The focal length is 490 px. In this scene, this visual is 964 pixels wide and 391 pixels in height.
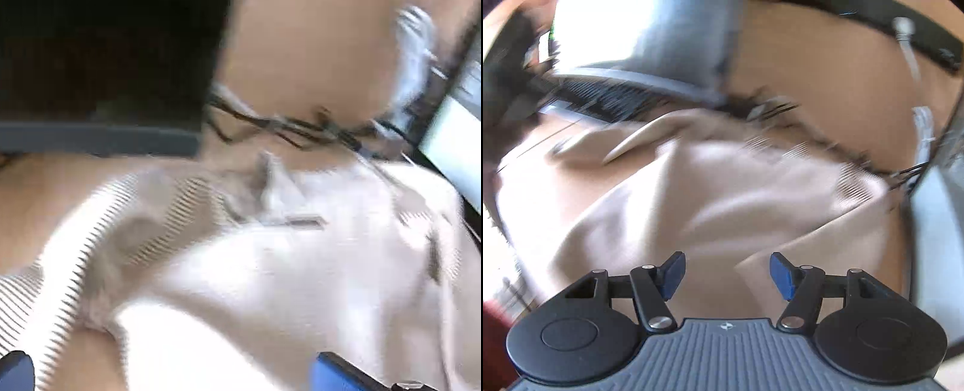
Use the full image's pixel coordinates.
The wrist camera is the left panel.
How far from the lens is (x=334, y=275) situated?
1.052 ft

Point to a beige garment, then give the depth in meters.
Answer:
(268, 279), 0.306 meters

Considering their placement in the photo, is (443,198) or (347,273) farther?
(443,198)

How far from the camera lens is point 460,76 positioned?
53.5 centimetres

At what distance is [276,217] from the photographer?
0.35 meters

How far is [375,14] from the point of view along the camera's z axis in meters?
0.53

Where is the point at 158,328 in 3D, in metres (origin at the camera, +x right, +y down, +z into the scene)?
(-0.041, 0.068, 0.244)

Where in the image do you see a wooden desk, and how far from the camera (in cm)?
(321, 23), 51.3 cm

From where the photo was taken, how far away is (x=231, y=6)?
0.26 metres

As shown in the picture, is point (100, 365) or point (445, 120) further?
point (445, 120)

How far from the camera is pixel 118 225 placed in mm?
277

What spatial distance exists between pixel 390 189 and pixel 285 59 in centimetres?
18.4

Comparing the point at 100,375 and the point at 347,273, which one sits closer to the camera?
the point at 100,375

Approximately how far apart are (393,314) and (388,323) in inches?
0.50

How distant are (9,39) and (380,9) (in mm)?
436

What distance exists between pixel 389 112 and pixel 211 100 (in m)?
0.40

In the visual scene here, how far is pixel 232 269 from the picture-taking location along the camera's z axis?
302 mm

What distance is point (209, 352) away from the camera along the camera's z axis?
227 millimetres

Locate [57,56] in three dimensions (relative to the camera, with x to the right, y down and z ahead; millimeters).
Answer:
(-91, -73, 236)
